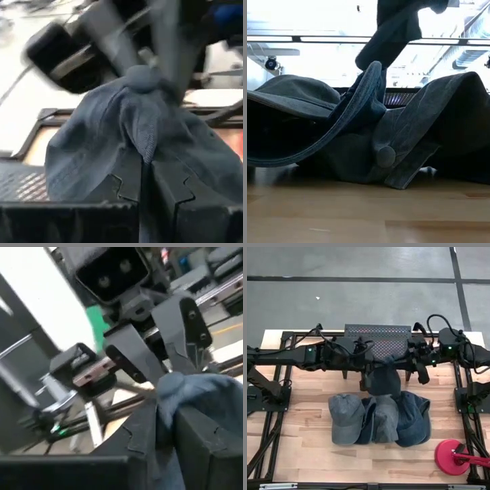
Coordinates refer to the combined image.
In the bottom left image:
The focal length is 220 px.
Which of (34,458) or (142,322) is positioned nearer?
(34,458)

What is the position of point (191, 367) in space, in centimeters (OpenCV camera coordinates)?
(4.4, -0.1, 13.3)

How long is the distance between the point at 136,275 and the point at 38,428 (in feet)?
2.70

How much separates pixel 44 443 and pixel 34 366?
124.1cm

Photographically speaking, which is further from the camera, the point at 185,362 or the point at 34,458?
the point at 185,362

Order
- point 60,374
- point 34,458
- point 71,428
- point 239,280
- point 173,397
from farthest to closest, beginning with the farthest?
point 71,428 > point 60,374 > point 239,280 > point 173,397 > point 34,458

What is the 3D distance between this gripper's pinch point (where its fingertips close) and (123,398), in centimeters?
76.3

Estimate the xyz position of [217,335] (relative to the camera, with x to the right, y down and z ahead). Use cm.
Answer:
(122.5, -42.0, 268.8)

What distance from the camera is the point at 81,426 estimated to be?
0.86 metres

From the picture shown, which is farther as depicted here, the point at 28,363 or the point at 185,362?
the point at 28,363

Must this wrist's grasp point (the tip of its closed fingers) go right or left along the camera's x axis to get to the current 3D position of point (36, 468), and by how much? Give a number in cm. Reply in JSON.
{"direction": "left", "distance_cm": 3.6}

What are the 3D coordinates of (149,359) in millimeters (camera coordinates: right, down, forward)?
(21, -7, 163)

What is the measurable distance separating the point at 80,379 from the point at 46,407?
2.03 m

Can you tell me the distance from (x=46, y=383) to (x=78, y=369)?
1.93 m

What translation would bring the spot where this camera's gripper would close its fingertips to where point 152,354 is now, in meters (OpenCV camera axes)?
(0.001, -0.029, 0.054)

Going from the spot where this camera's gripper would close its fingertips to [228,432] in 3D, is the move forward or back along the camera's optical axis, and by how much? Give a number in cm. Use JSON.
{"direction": "back", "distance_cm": 4.2}

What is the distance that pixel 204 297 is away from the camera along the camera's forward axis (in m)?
0.16

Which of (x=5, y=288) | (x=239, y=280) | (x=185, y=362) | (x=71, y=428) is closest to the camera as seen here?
(x=185, y=362)

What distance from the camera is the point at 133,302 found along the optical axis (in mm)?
172

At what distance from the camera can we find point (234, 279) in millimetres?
159

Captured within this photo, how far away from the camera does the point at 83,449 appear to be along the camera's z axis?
7.262 ft

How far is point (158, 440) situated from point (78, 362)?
0.12 m

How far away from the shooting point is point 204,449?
0.198ft

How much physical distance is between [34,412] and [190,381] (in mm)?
817

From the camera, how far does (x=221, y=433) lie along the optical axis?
65mm

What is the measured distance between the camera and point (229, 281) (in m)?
0.16

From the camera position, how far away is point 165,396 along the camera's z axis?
0.334 ft
